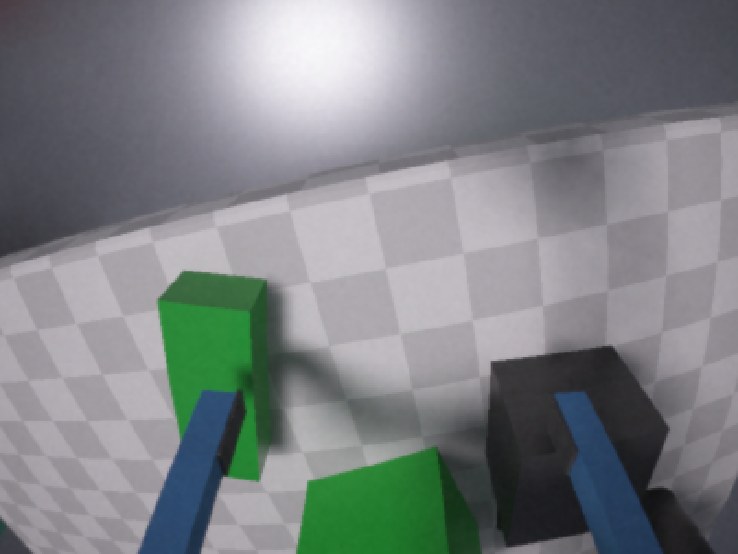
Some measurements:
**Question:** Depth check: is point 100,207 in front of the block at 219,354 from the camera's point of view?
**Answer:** No.

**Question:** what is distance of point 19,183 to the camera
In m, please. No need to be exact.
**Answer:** 1.11m.

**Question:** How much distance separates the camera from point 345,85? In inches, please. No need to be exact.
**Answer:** 40in.

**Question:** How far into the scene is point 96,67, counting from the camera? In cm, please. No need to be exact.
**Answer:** 98cm.

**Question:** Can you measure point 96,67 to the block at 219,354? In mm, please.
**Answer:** 1191mm.

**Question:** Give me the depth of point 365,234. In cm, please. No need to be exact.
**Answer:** 16cm.

